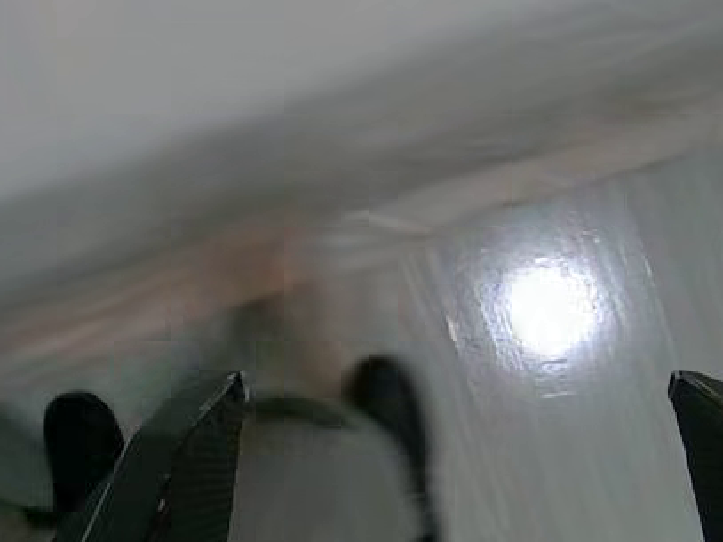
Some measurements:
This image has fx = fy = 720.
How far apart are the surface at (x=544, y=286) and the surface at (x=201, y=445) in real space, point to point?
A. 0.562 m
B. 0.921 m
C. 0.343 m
A.
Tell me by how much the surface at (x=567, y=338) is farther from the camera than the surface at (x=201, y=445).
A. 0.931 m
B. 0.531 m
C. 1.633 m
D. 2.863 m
B.
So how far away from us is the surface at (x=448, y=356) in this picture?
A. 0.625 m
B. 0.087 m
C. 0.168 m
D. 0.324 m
A.
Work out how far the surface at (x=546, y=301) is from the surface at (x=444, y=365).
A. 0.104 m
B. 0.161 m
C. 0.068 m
A.
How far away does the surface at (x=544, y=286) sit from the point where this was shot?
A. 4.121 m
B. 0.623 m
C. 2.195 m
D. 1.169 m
B.
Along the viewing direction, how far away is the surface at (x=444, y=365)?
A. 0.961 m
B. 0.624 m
B.
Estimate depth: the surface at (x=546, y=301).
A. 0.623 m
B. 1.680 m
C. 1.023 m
A.
